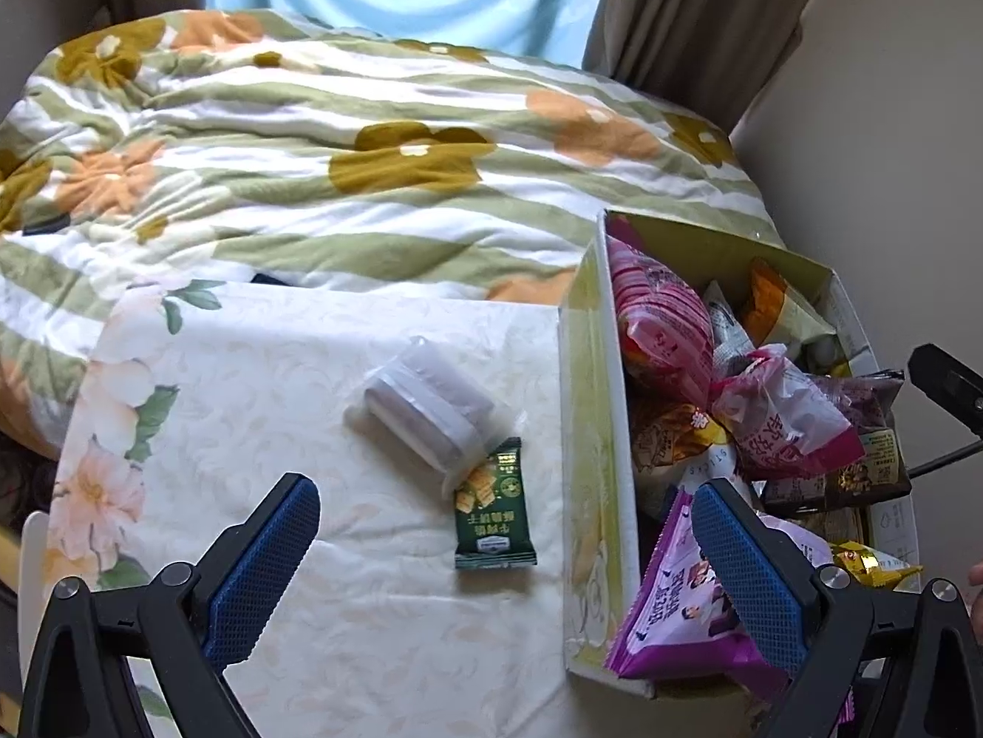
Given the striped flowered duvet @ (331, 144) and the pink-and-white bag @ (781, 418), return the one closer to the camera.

Between the pink-and-white bag @ (781, 418) and the striped flowered duvet @ (331, 144), the nearer to the camera turns out to be the pink-and-white bag.

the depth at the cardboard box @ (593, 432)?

The cardboard box @ (593, 432) lies at roughly 10.5 inches from the camera.

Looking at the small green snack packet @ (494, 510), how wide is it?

The span of the small green snack packet @ (494, 510) from edge to edge is 1.9 inches.

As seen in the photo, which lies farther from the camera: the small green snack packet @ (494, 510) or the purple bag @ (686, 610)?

Between the small green snack packet @ (494, 510) and the purple bag @ (686, 610), the object deeper in the scene is the small green snack packet.

